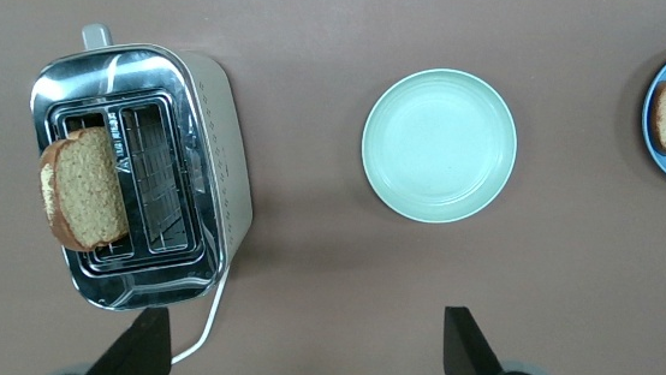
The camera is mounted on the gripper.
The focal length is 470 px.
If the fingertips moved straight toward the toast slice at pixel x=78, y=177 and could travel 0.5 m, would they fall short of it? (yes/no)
no
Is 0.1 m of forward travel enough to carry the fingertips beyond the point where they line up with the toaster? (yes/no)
no
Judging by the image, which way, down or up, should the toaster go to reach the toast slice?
down
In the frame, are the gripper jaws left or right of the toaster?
right
